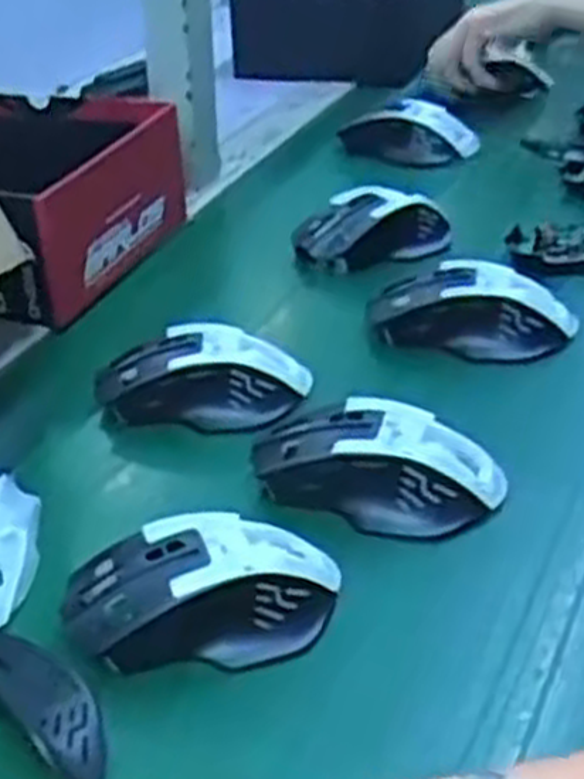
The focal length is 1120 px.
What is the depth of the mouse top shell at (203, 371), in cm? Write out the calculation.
Opposite edges: (94, 378), (313, 378)
Physical span ≈ 11.9 cm
Span in the image = 313 − 94 = 219 px
Depth = focal length × physical span / span in the image = 1120 × 11.9 / 219 = 60.9 cm
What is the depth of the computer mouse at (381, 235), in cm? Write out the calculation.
Opposite edges: (291, 243), (445, 215)
Physical span ≈ 10.6 cm
Span in the image = √((445 − 291)² + (243 − 215)²) = 157 px
Depth = focal length × physical span / span in the image = 1120 × 10.6 / 157 = 75.6 cm
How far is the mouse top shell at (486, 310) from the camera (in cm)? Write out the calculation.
Opposite edges: (379, 293), (578, 332)
Physical span ≈ 11.7 cm
Span in the image = √((578 − 379)² + (332 − 293)²) = 203 px
Depth = focal length × physical span / span in the image = 1120 × 11.7 / 203 = 64.6 cm
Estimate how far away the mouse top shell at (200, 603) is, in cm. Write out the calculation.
Opposite edges: (63, 598), (340, 589)
Physical span ≈ 11.4 cm
Span in the image = √((340 − 63)² + (598 − 589)²) = 277 px
Depth = focal length × physical span / span in the image = 1120 × 11.4 / 277 = 46.1 cm
